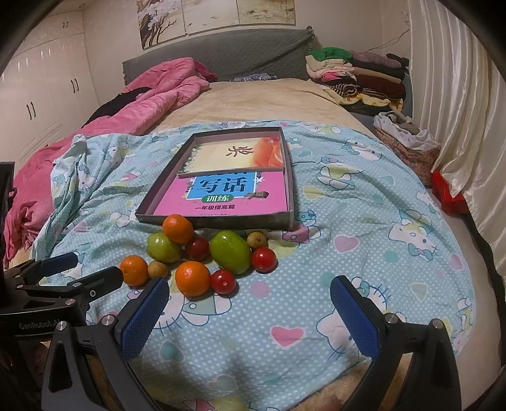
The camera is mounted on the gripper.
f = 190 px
From the lens, the light blue cartoon-cat bedsheet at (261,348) is about 15.7 centimeters away.
In camera coordinates, the small glossy red tomato at (264,260) has a depth of 21.2 centimeters.
In terms of distance to the camera, between the cloth bag and the pink book cover at (231,193) the larger belongs to the cloth bag.
The small glossy red tomato at (264,260) is roughly 2.7 centimeters across.
